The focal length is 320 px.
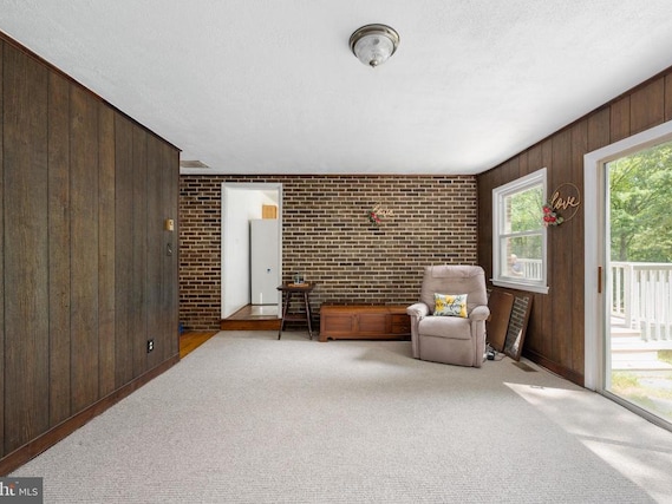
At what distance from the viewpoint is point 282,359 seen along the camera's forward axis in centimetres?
359

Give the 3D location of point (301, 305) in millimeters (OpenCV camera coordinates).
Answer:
(-514, 805, 4911)

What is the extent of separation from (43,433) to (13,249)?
109 centimetres

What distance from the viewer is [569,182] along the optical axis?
2.98 m

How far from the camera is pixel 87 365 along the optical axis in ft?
7.44

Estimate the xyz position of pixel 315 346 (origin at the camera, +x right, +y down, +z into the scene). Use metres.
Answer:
(-0.25, 1.19, 4.10)

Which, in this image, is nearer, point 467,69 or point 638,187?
point 467,69

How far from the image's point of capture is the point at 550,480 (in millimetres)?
1639

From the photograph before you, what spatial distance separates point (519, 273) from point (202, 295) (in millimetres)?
4417

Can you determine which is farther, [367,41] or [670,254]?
[670,254]

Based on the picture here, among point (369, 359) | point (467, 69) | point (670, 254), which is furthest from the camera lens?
point (369, 359)

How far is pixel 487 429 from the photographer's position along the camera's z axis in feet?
6.98

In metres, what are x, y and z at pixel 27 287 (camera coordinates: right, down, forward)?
(-1.72, 0.20, 1.83)

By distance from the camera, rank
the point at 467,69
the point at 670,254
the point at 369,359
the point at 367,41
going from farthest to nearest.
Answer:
the point at 369,359 → the point at 670,254 → the point at 467,69 → the point at 367,41

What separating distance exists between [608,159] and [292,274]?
3.83m

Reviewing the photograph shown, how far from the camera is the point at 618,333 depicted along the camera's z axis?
325 cm

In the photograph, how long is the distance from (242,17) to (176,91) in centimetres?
101

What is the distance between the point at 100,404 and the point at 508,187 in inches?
182

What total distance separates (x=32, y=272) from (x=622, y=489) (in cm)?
331

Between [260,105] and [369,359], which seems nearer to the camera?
[260,105]

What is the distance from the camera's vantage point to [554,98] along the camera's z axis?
240 centimetres

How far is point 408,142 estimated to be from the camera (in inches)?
133

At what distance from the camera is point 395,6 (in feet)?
4.88
